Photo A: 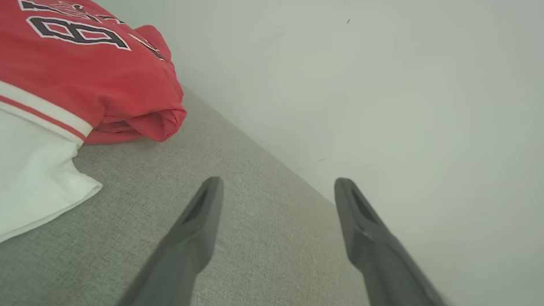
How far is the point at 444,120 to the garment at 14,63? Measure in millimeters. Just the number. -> 728
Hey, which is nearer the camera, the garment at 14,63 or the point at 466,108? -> garment at 14,63
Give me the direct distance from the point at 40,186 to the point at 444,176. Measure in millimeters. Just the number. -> 793
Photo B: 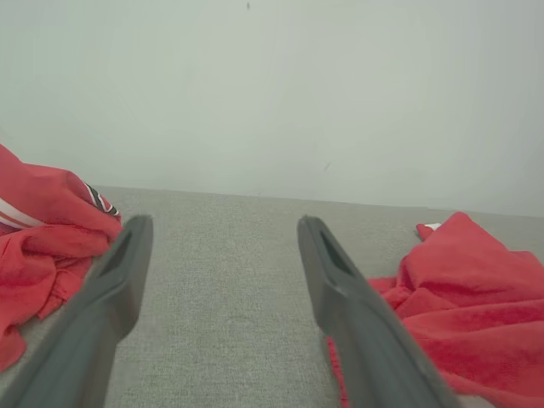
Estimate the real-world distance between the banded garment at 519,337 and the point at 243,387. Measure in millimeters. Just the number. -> 176
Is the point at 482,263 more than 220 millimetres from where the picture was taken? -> Yes.
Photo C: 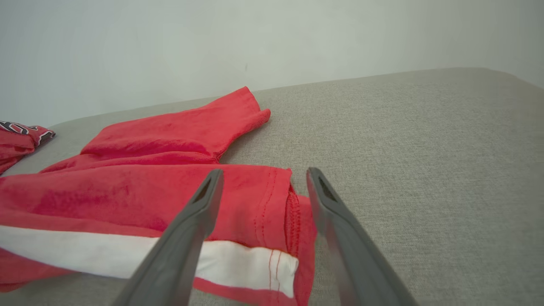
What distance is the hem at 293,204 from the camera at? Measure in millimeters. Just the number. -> 136
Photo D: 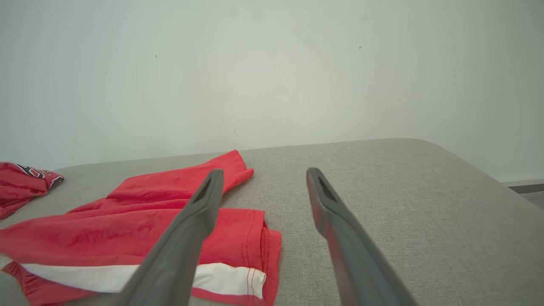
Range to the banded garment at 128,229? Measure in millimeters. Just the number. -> 227
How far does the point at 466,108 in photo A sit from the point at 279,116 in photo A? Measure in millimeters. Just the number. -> 420
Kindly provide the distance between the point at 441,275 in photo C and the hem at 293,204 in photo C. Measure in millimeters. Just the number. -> 101
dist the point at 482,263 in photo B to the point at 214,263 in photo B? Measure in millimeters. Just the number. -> 238
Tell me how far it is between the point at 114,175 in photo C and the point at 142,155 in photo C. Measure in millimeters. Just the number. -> 51
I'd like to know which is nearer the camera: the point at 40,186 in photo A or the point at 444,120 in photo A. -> point at 40,186 in photo A
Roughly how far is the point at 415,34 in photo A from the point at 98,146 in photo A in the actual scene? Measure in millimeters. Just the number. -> 594
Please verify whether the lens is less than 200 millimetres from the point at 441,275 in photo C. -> Yes.
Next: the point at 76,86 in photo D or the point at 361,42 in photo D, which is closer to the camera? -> point at 361,42 in photo D
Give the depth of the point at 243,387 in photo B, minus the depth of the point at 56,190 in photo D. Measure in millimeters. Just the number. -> -188
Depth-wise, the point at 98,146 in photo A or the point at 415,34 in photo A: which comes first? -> point at 98,146 in photo A
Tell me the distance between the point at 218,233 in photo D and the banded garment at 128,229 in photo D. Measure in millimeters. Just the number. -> 104
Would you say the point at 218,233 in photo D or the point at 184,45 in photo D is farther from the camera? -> point at 184,45 in photo D
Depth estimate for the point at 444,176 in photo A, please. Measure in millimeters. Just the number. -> 702
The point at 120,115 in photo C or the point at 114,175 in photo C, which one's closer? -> point at 114,175 in photo C
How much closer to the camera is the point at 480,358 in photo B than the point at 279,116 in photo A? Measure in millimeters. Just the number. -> 414
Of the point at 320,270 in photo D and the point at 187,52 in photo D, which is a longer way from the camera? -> point at 187,52 in photo D
